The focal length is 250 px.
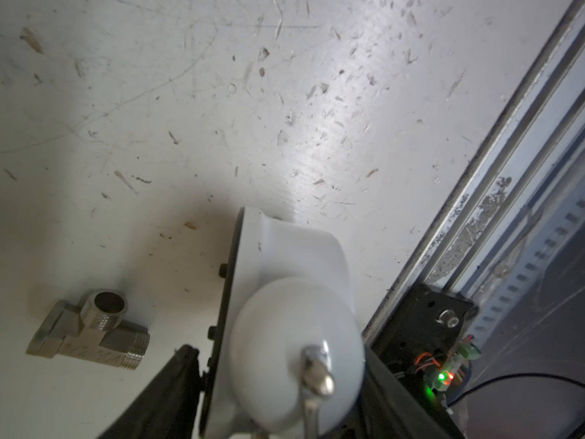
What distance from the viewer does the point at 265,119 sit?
122mm

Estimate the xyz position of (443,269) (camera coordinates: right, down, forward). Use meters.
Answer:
(0.113, 0.036, 0.194)

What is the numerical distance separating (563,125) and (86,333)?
312mm

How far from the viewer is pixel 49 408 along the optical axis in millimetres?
158

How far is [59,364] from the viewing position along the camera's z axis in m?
0.15

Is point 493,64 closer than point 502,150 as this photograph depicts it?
Yes

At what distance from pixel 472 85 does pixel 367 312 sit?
154 millimetres

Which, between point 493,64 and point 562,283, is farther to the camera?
point 562,283

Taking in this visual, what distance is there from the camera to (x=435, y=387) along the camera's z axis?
0.21m

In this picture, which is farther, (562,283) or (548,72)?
(562,283)

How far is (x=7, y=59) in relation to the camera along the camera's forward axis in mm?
88

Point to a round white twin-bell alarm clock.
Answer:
(290, 304)

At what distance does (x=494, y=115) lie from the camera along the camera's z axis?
0.16m

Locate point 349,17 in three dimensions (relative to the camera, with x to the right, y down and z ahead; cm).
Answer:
(2.6, -8.7, 11.5)

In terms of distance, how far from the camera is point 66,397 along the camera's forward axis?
0.518 feet

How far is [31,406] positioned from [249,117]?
0.23 meters

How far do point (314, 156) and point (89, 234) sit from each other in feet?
0.41

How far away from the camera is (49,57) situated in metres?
0.09
